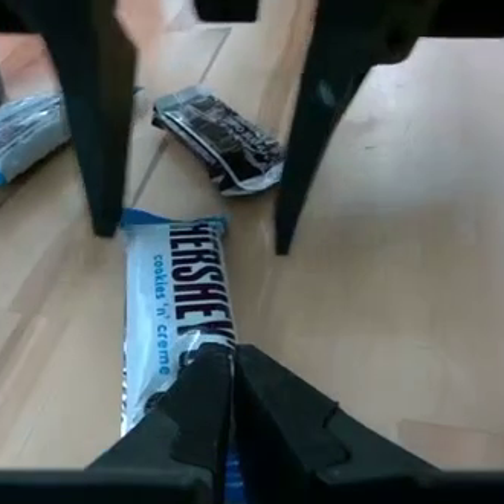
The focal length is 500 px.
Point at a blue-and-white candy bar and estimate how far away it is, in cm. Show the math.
Pixel: (180, 312)
Edge pixels: (126, 321), (232, 321)
Apparent size = 232 - 126 = 106 px
Physical size: about 2.6 cm
Distance = focal length * physical size / apparent size = 500 * 2.6 / 106 = 12.3 cm
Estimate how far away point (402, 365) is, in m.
0.11
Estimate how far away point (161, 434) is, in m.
0.07
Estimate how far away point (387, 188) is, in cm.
15.5
